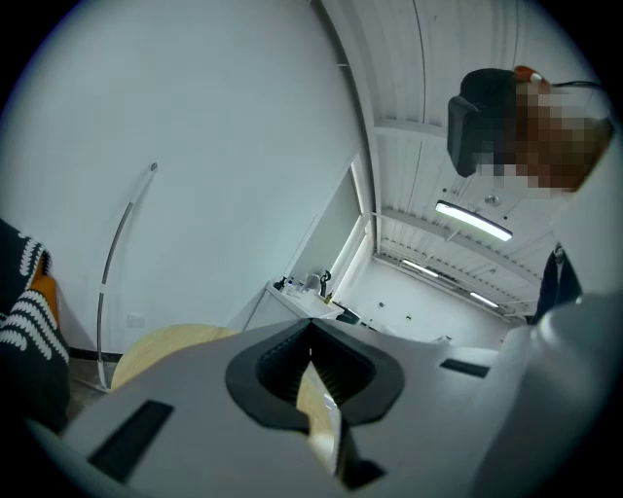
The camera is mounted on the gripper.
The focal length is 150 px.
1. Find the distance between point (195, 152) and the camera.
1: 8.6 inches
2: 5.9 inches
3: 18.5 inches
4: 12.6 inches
3
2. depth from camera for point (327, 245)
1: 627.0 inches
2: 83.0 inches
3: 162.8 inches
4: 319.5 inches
2
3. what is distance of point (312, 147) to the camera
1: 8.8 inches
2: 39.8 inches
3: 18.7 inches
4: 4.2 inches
2
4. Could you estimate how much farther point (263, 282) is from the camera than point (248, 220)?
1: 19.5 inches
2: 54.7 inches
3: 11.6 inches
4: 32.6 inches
3
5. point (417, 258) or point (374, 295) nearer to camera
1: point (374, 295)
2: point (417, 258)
2
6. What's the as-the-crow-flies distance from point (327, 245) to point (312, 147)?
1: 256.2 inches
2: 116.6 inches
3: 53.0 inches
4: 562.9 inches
3
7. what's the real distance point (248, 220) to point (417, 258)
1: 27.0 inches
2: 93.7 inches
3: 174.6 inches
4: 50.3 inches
3
